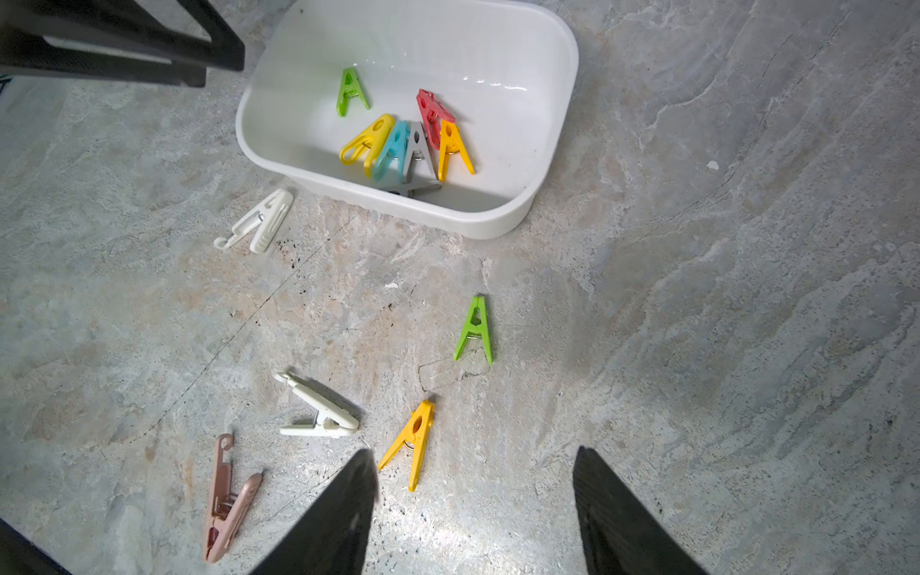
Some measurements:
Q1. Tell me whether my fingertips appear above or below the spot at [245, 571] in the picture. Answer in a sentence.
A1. In the picture, the fingertips are above the spot at [245, 571].

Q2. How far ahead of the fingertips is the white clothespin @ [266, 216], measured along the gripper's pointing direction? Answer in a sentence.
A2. The approach depth from the fingertips to the white clothespin @ [266, 216] is about 9.0 inches.

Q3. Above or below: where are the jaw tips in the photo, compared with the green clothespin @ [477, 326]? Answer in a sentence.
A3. The jaw tips appear below the green clothespin @ [477, 326] in the photo.

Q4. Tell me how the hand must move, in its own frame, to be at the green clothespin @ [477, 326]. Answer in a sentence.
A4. In the gripper's frame, the offset from the fingertips to the green clothespin @ [477, 326] is 0.2 inches right, 1.9 inches down and 5.6 inches forward.

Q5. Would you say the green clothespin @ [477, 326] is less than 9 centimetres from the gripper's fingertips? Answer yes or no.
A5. no

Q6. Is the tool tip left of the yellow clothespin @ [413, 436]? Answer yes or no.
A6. no

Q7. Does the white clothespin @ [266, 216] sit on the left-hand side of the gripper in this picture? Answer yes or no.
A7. yes

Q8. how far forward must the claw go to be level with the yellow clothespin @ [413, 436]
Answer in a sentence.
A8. In the gripper's forward direction, the gap from the tips to the yellow clothespin @ [413, 436] measures 3.9 inches.

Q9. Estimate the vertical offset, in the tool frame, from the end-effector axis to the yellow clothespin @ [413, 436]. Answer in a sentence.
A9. For the arm to point straight at the yellow clothespin @ [413, 436], its up/down shift in the gripper frame is 4.1 inches down.

